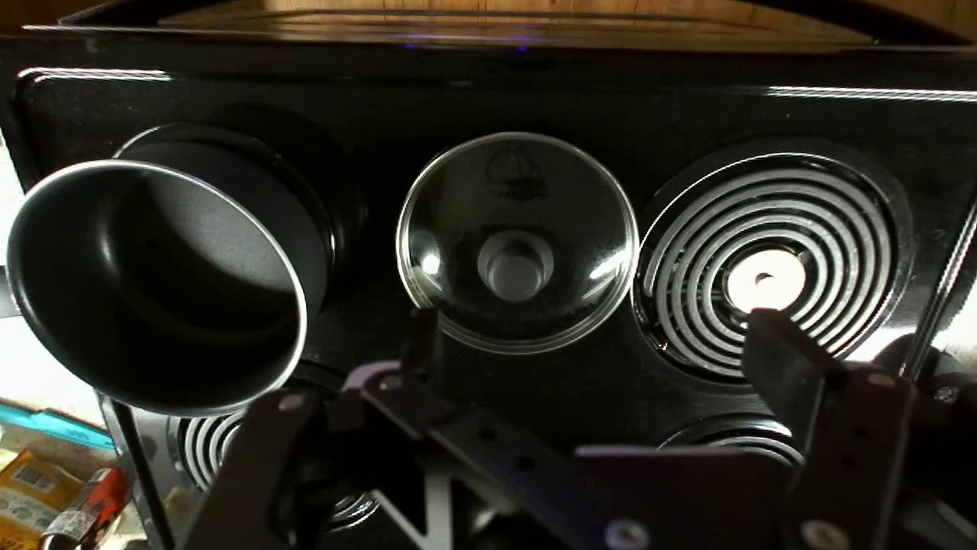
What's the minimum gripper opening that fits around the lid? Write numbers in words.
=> One hundred ninety-five millimetres.
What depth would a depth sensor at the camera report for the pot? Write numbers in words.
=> Four hundred sixty-one millimetres.
